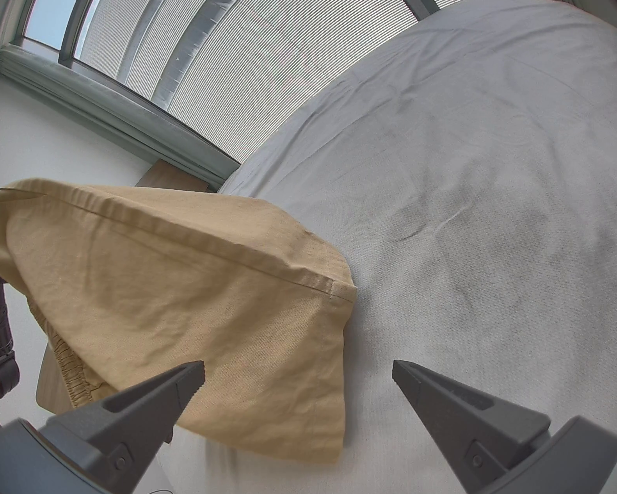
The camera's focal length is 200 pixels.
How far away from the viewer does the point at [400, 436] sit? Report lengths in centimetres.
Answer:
9.9 cm.
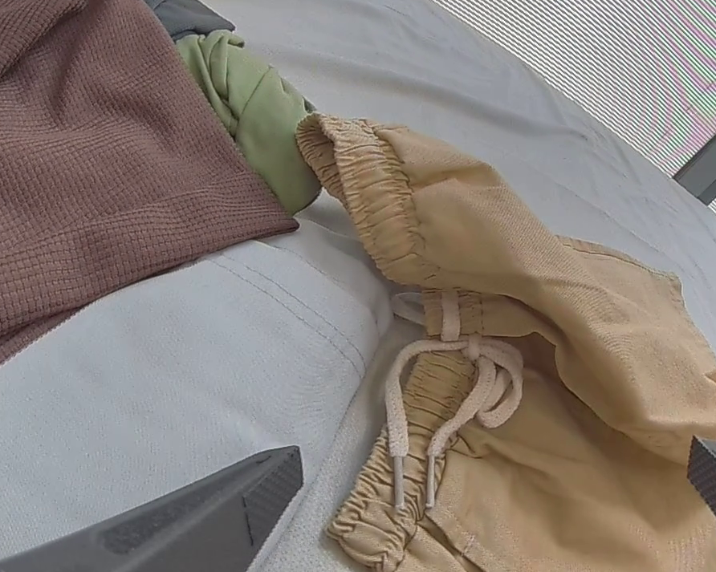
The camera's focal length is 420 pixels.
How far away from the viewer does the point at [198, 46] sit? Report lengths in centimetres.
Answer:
21.2 cm.
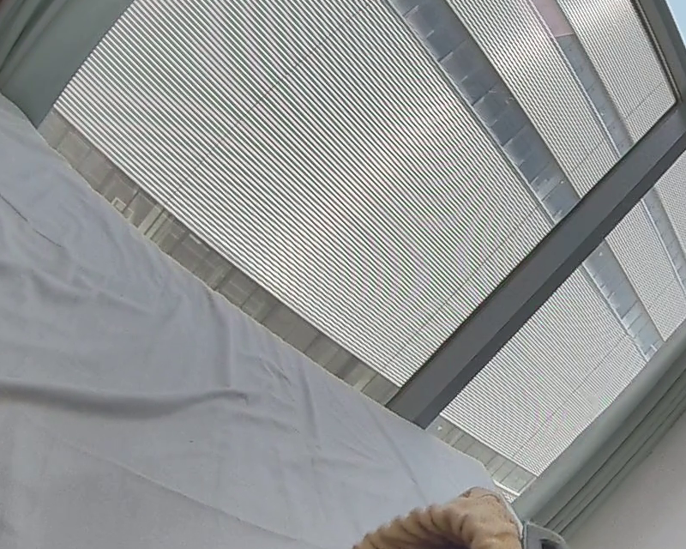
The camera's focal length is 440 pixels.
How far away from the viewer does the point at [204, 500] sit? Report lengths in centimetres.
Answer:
52.1 cm.
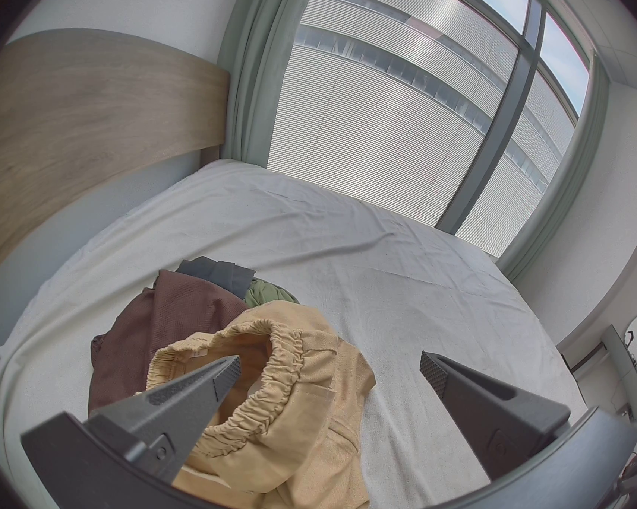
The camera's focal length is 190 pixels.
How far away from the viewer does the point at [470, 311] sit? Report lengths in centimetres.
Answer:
52.3 cm.
